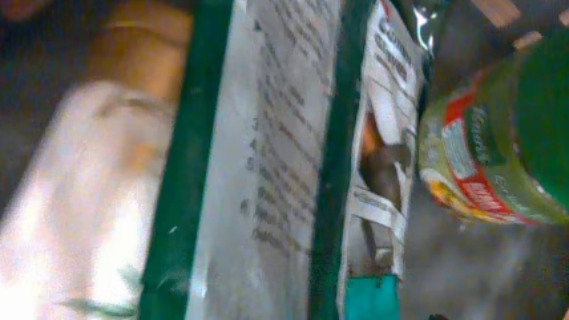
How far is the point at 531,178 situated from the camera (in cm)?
12.9

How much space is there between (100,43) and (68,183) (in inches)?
1.70

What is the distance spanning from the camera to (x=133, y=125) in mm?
112

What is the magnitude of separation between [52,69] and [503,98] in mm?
152

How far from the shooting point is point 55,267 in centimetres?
10.8

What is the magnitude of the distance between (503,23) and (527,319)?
133 mm

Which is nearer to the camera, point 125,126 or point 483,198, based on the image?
point 125,126

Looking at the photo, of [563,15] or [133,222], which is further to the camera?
[563,15]

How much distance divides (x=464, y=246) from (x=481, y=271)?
0.014 meters

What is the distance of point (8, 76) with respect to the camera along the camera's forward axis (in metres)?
0.151

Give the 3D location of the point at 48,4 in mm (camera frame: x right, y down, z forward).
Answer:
(-80, -53, 154)

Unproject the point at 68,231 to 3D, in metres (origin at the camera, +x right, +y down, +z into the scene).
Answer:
(-0.054, 0.018, 0.109)

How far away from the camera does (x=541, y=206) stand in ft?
0.434

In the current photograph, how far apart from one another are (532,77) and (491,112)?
0.017 metres

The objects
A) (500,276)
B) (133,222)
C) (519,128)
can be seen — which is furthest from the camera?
(500,276)

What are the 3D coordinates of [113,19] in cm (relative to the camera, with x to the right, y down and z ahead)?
(-5.0, -4.1, 13.2)

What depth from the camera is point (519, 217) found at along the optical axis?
0.147 meters

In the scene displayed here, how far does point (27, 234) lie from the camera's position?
0.112m

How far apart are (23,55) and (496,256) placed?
20.4cm

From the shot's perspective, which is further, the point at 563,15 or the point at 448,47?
the point at 448,47

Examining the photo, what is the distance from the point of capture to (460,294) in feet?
0.597

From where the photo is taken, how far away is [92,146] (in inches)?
4.42

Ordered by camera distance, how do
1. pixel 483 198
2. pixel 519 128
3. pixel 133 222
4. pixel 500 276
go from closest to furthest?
pixel 133 222 < pixel 519 128 < pixel 483 198 < pixel 500 276
